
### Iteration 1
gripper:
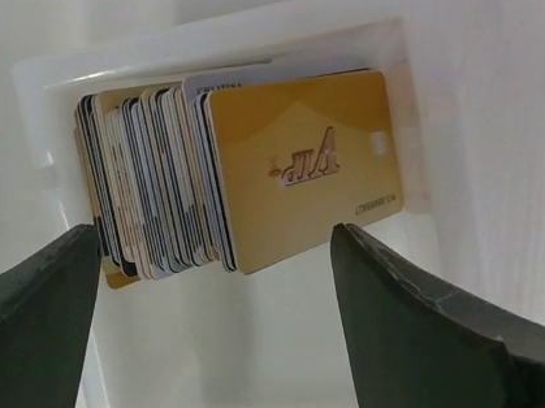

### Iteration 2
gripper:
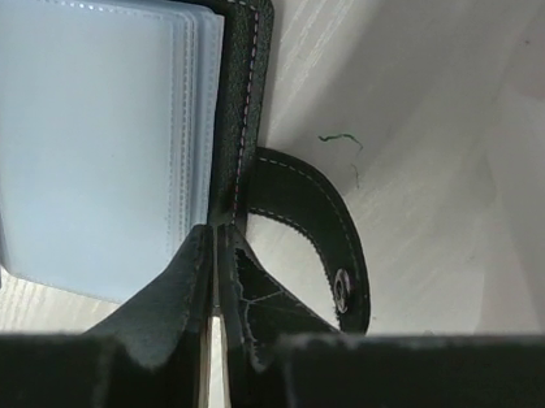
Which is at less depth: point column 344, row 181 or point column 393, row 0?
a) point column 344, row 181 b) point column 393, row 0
b)
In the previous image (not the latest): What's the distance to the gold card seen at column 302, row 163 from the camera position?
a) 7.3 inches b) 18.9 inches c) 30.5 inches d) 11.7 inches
a)
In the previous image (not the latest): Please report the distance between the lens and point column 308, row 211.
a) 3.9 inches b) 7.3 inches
b)
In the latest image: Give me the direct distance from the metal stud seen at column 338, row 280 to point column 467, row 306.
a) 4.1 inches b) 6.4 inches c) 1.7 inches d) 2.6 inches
c)
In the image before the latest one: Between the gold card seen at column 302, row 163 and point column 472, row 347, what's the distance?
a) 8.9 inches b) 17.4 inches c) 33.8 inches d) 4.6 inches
d)
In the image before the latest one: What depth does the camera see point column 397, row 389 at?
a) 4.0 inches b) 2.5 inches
a)
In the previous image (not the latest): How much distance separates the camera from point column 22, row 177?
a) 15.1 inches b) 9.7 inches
b)
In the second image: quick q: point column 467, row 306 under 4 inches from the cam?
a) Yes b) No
b)
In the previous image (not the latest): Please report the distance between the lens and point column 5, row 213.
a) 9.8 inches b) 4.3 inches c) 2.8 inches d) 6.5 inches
a)
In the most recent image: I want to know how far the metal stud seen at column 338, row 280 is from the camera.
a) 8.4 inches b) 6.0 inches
b)
